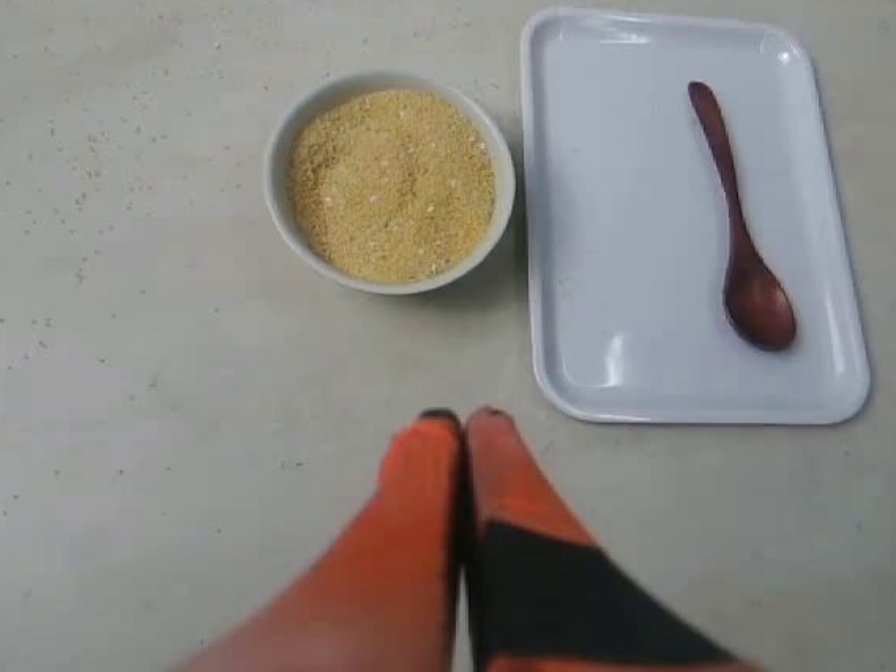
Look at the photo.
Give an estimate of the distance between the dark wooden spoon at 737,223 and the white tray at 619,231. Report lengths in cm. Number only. 6.9
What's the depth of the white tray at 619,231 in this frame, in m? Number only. 0.462
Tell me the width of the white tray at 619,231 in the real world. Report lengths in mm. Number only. 194
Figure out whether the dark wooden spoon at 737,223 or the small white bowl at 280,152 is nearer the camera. small white bowl
